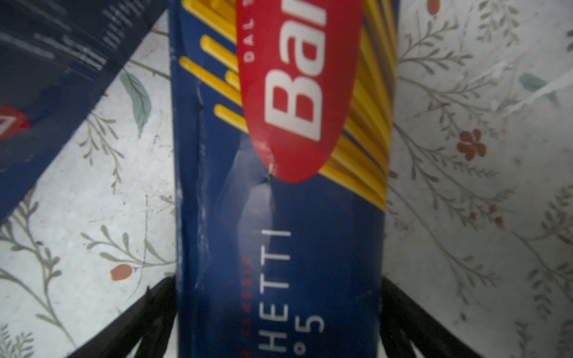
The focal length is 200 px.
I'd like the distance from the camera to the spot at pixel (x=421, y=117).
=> 9.3 cm
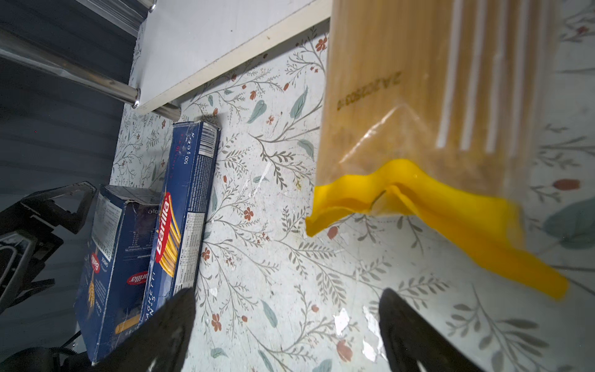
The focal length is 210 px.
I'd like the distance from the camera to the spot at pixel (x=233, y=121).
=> 27.6 cm
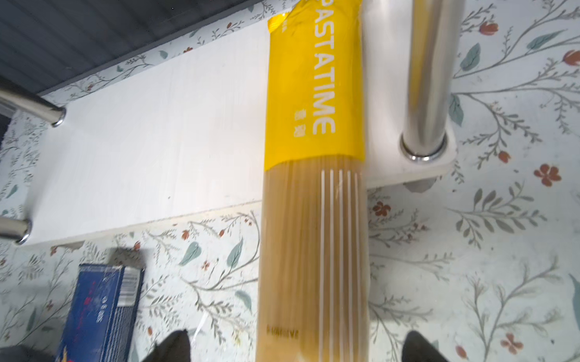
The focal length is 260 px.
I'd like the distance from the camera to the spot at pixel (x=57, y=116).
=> 39.0 cm
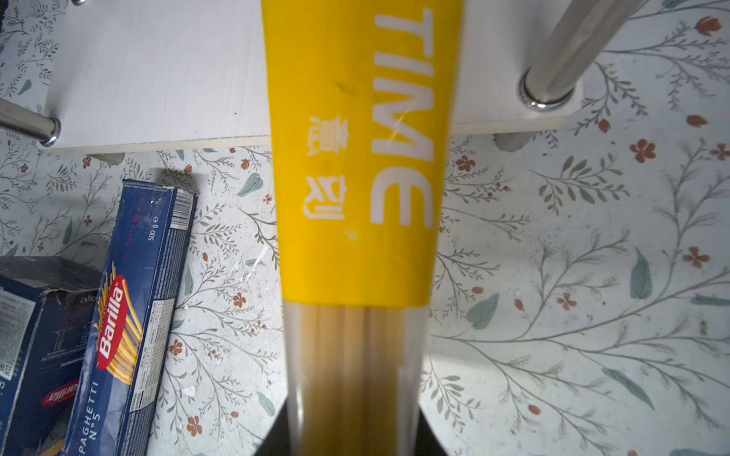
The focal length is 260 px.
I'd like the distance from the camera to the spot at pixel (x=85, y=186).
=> 34.4 cm
